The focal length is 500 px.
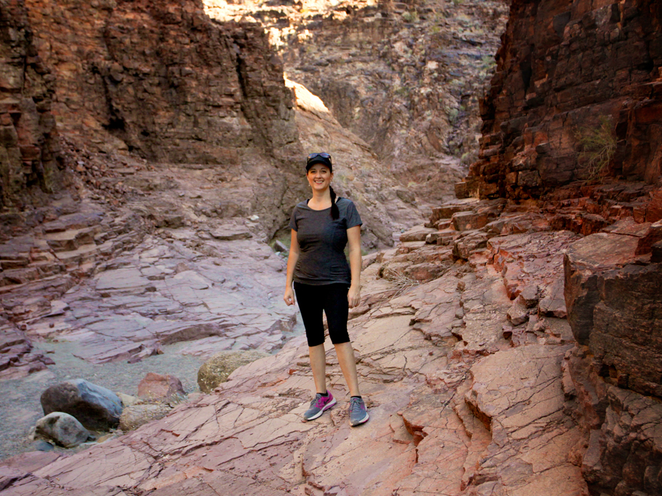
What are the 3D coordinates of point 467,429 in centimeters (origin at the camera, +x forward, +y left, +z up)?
(291, -80, -107)

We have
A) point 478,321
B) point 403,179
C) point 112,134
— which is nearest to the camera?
point 478,321

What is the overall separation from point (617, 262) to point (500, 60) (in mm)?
10989

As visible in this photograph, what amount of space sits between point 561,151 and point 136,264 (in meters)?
10.6

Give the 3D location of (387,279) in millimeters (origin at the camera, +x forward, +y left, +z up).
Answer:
(8205, -927, -520)

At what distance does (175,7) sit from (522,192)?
56.5 feet

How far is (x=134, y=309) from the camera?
11.1 m

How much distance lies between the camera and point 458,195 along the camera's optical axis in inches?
498

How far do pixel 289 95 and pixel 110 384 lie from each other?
16.5 meters

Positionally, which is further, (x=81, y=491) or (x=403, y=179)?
(x=403, y=179)

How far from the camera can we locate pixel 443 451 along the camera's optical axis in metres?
2.78

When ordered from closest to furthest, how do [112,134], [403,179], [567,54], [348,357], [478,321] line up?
[348,357]
[478,321]
[567,54]
[112,134]
[403,179]

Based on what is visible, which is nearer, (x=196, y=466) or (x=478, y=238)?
(x=196, y=466)

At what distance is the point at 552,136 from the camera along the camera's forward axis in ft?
24.8

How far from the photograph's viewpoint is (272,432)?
12.8ft

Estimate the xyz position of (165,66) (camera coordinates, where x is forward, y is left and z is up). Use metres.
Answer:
(19.42, 6.42, 7.06)

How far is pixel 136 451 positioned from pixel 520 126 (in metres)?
8.28

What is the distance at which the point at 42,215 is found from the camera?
1274 cm

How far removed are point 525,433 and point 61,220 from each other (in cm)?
1336

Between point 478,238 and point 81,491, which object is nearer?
point 81,491

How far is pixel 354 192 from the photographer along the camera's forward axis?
2234 centimetres

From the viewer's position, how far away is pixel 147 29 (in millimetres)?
19219

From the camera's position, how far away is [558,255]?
5.33 meters
